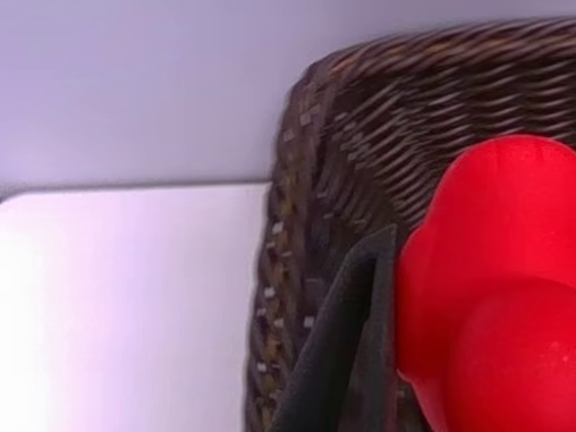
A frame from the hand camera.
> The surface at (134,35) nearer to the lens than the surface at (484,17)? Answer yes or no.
no
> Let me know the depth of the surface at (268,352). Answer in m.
roughly 0.231 meters
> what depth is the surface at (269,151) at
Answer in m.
roughly 0.370 meters
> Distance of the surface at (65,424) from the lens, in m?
roughly 0.377 meters
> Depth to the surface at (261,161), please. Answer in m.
roughly 0.379 meters
